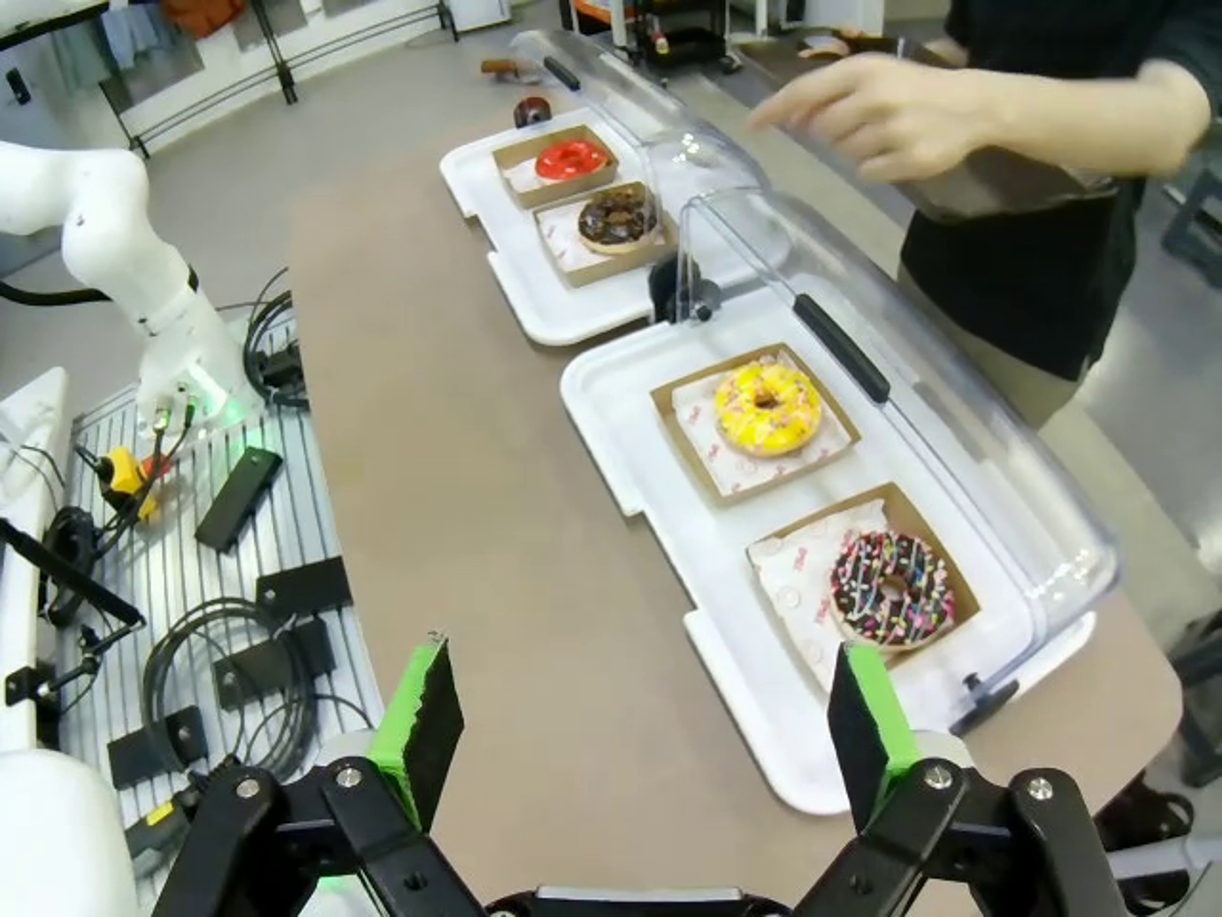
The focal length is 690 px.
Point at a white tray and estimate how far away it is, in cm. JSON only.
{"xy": [774, 696], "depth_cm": 47.7}
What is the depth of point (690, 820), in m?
0.443
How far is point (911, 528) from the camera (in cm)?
52.4
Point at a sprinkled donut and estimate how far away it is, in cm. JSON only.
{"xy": [892, 593], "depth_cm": 49.0}
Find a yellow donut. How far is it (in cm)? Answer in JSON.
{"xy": [770, 409], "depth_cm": 58.7}
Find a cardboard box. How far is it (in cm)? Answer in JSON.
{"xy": [663, 396], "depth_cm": 61.8}
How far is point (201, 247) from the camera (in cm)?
256.3
